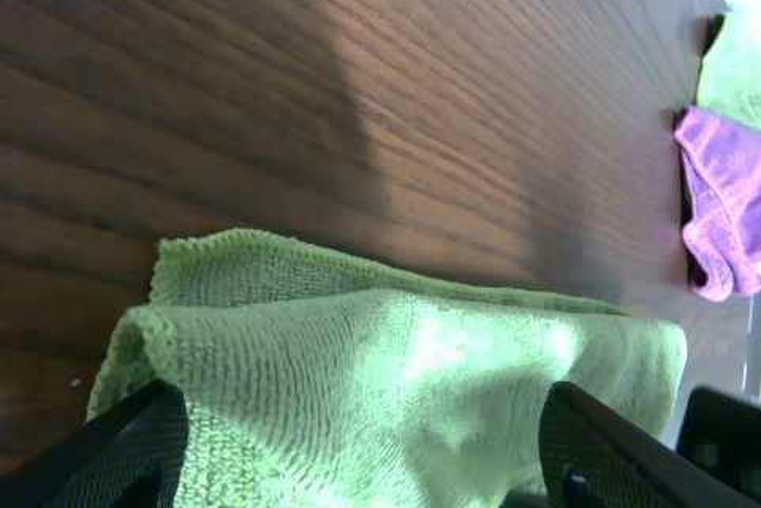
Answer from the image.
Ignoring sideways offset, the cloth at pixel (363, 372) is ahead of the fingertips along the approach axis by 2.5 cm.
